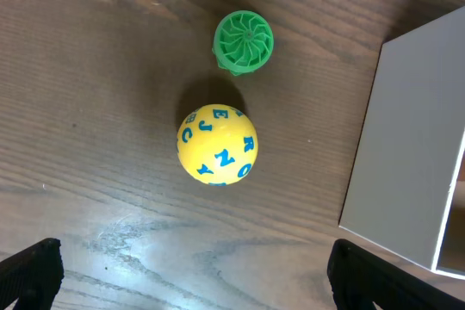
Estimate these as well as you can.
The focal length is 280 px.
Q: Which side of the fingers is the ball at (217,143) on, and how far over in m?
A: right 0.019
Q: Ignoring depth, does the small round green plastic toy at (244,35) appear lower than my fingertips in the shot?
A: no
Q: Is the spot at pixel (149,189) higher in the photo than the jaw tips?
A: yes
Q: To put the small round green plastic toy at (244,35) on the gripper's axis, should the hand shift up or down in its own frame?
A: up
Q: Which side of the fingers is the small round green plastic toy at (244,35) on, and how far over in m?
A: right 0.045
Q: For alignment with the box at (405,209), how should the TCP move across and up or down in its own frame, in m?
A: right 0.157, then down 0.053
